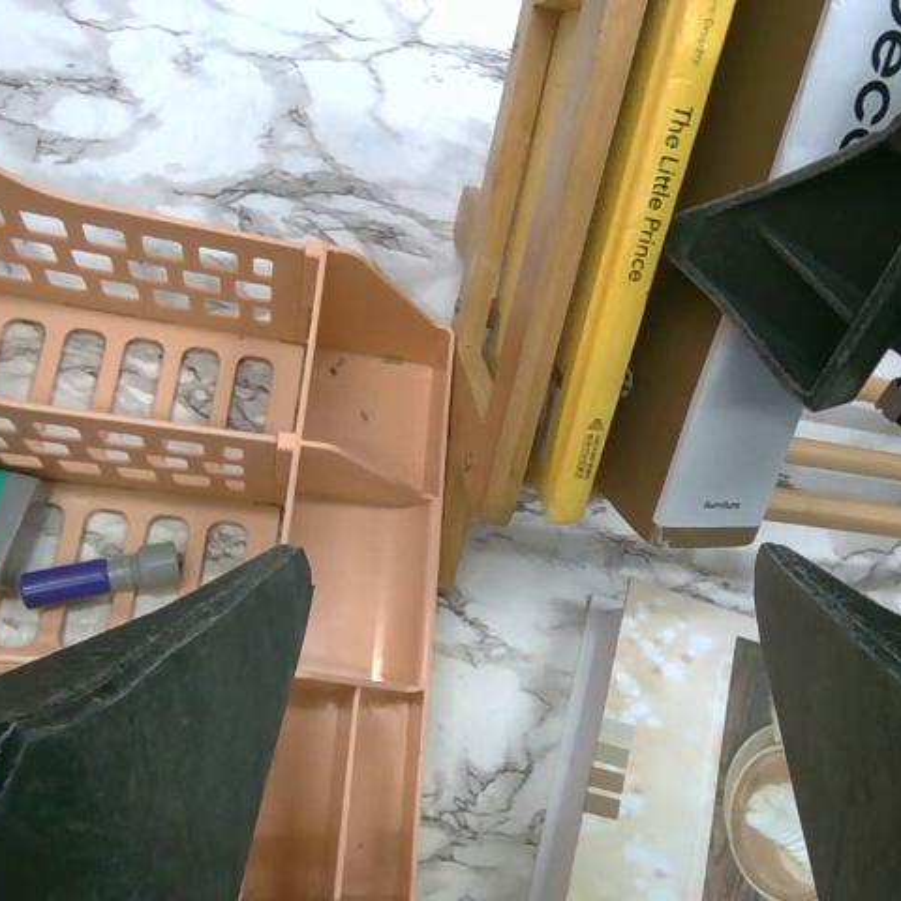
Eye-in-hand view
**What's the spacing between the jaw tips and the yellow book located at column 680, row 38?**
148 mm

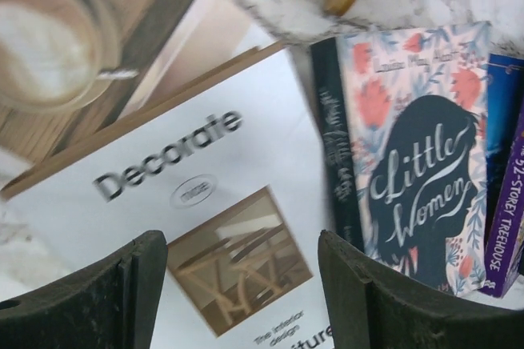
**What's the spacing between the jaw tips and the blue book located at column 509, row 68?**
266 mm

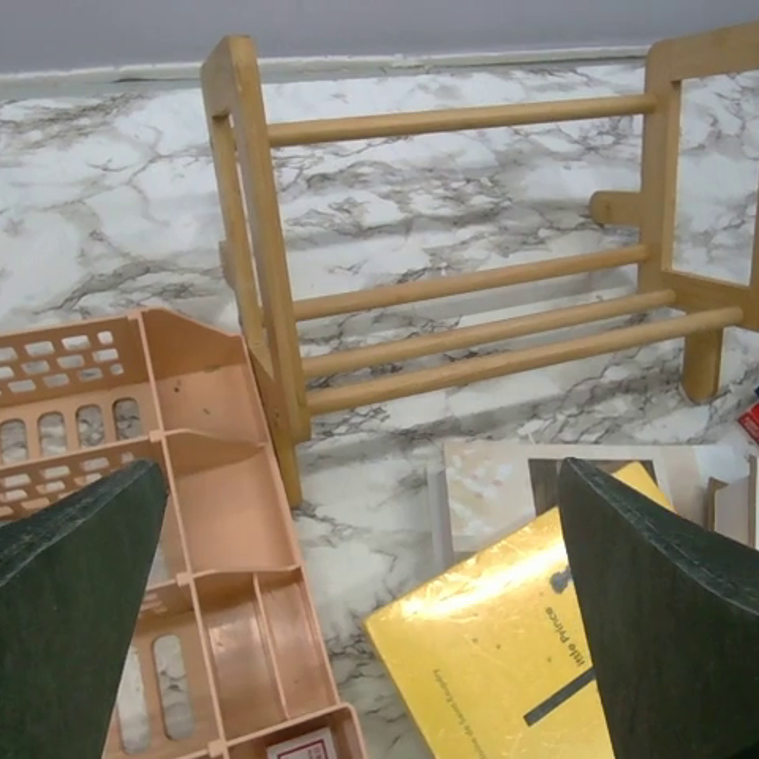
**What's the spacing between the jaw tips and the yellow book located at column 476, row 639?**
272 mm

